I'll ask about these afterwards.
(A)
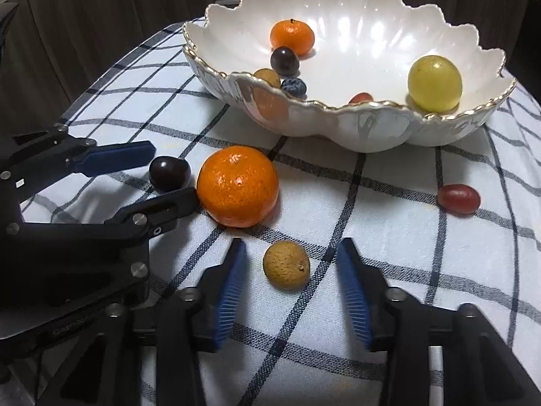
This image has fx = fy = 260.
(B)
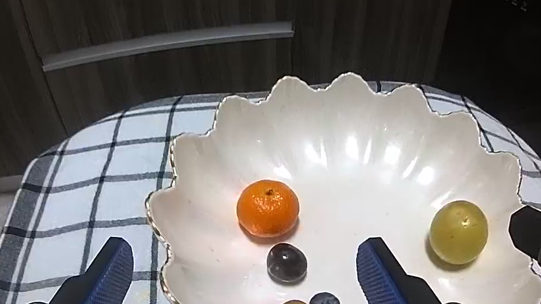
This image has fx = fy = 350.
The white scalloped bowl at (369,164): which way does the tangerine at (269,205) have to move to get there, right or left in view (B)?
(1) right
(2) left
(1)
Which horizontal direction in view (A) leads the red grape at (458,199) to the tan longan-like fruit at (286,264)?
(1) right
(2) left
(2)
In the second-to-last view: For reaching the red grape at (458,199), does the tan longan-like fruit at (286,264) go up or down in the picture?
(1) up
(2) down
(1)
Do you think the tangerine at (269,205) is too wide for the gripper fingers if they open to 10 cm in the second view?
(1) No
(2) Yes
(1)
